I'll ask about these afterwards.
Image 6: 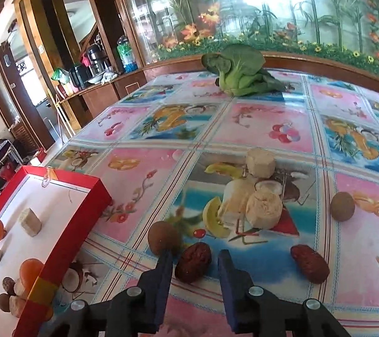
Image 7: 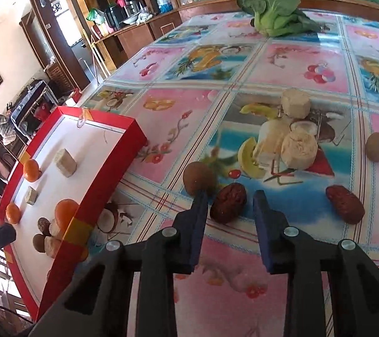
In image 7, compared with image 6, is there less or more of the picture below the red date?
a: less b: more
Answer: b
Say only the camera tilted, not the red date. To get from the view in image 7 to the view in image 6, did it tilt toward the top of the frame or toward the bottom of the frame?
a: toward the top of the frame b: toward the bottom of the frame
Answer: a
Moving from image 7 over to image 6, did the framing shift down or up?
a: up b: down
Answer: a
